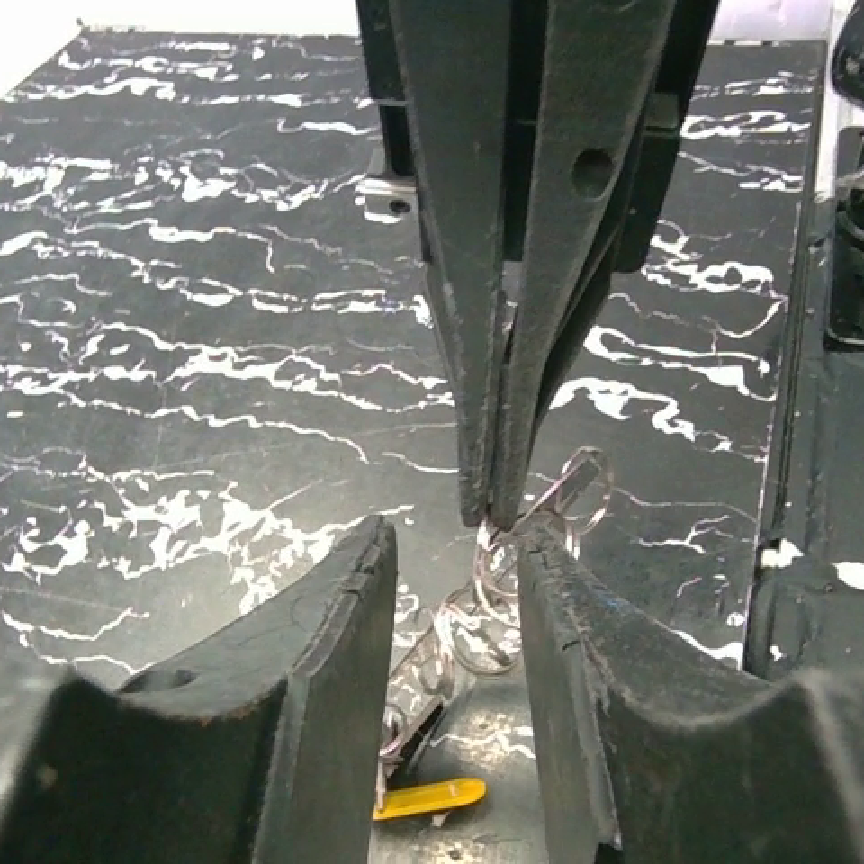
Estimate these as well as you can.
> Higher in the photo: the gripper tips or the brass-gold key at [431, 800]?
The gripper tips
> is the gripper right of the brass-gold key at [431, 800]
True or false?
True
